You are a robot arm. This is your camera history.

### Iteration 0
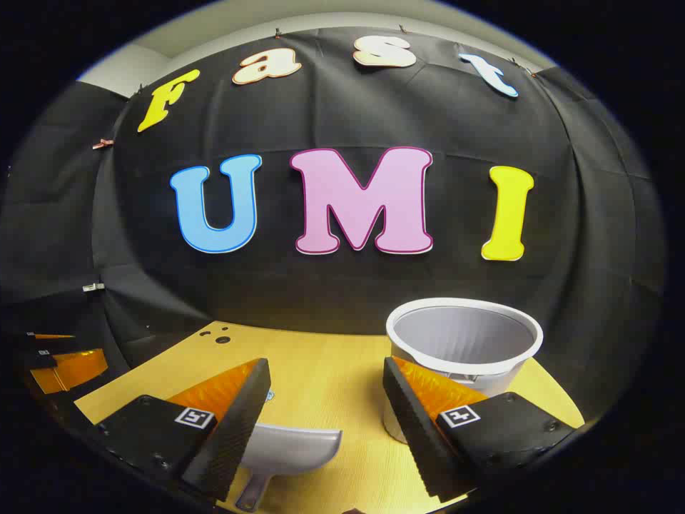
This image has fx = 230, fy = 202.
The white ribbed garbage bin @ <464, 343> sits 32.9 cm from the camera.

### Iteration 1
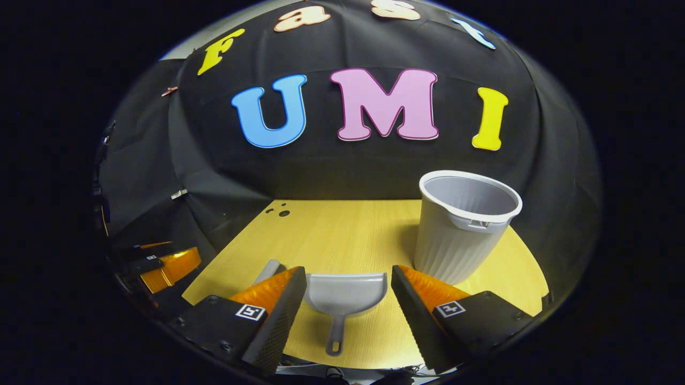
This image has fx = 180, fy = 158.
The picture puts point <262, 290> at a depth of 9.6 cm.
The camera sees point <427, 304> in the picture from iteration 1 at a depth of 7.8 cm.
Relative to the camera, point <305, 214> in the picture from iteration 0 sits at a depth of 55.8 cm.
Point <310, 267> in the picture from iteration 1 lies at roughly 45.6 cm from the camera.
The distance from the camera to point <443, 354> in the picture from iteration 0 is 34.6 cm.
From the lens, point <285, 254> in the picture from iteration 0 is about 58.7 cm away.
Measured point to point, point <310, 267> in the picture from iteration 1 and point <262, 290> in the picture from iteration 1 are 39.6 cm apart.
